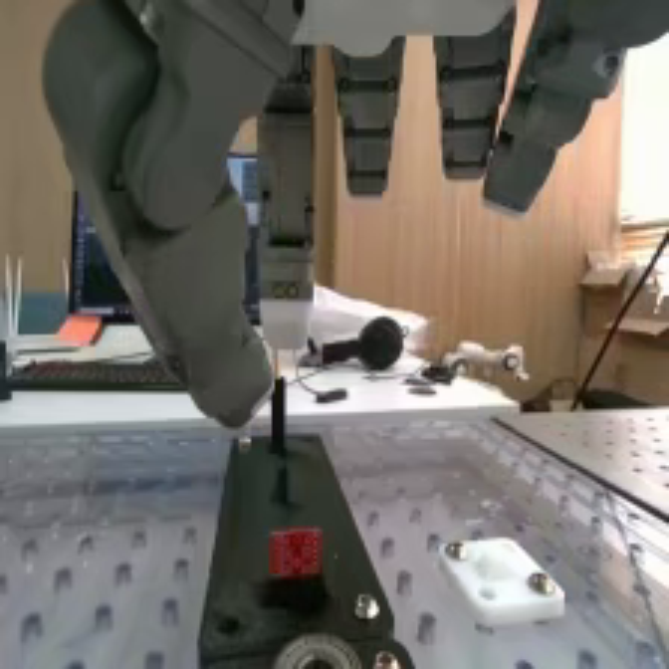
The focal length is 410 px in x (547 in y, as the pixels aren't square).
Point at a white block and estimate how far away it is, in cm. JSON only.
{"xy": [506, 583], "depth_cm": 17.1}
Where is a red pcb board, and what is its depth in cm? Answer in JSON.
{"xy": [297, 554], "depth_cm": 16.1}
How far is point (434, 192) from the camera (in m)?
2.74
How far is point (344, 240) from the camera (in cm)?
261.3
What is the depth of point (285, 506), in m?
0.22
